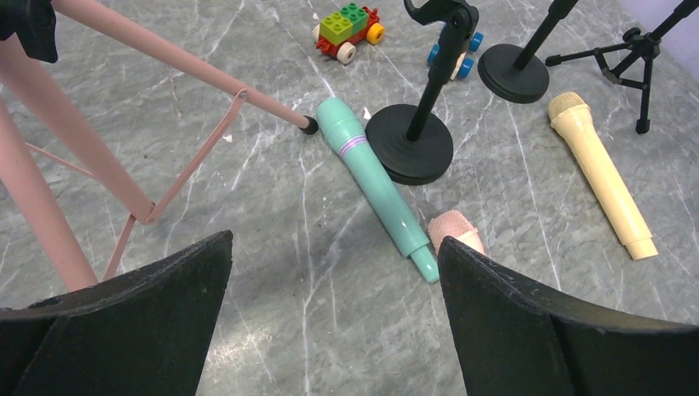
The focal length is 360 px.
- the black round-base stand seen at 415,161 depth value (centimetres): 43
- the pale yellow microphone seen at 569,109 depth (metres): 0.47
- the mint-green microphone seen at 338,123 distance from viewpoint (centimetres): 41
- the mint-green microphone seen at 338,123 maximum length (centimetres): 23
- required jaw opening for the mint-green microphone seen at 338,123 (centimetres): 3
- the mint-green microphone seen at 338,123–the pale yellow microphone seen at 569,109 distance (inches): 12
